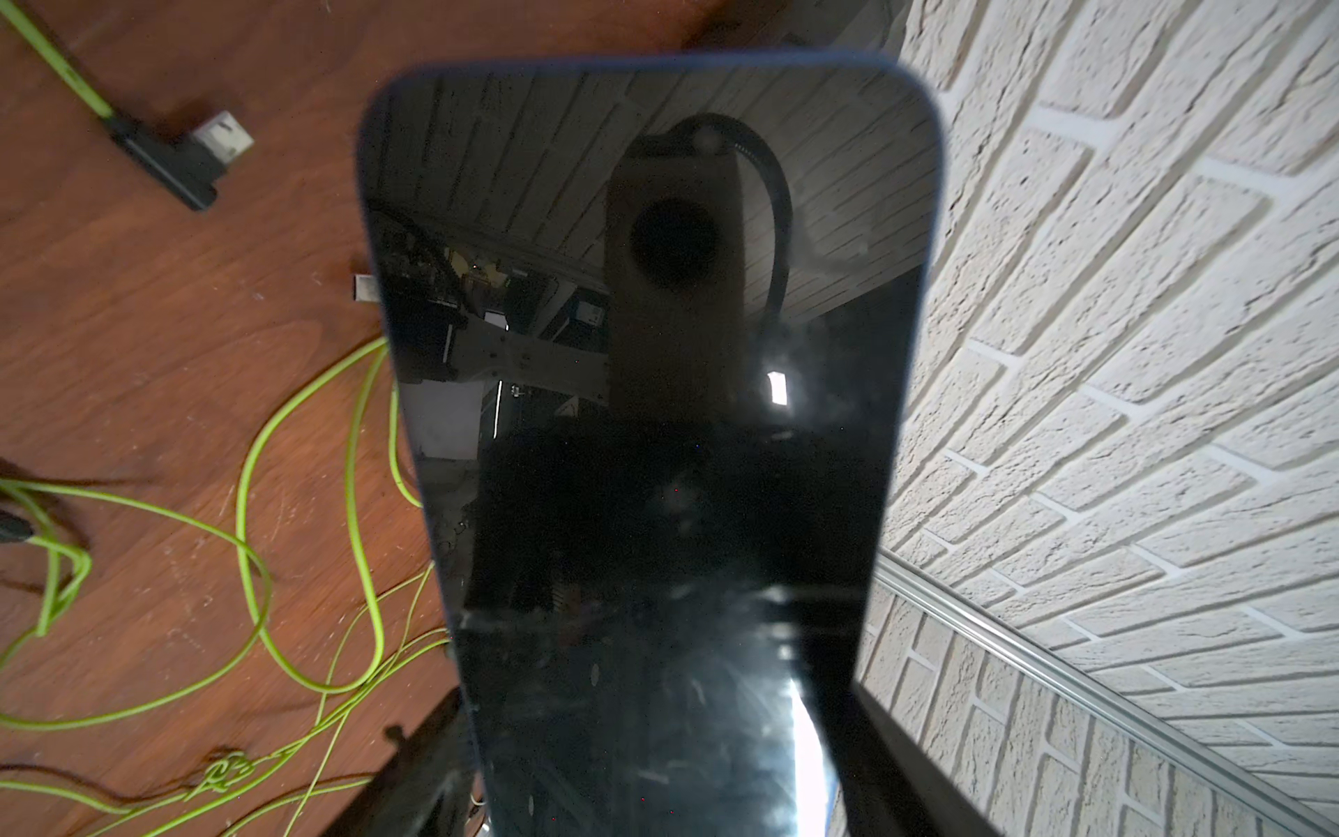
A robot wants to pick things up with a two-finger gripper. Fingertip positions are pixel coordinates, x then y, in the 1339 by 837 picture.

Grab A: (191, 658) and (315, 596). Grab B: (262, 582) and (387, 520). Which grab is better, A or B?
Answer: A

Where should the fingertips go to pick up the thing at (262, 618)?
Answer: [[210, 643], [296, 598]]

